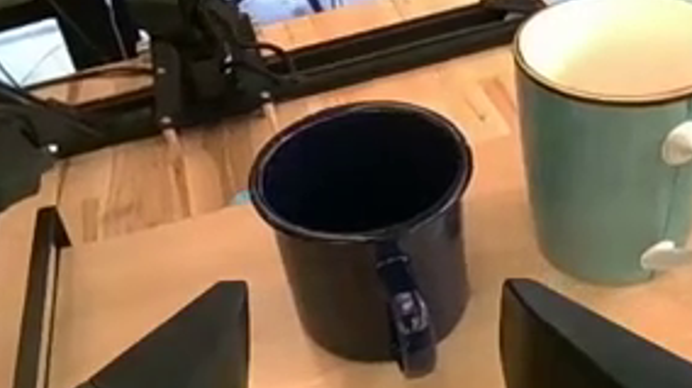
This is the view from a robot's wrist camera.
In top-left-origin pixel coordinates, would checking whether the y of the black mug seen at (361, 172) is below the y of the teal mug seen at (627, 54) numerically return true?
No
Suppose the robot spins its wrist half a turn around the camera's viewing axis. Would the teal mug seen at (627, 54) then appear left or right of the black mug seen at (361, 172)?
Left
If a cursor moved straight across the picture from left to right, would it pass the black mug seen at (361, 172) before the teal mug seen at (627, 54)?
Yes
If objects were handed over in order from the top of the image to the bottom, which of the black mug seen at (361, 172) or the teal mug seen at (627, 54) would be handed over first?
The teal mug
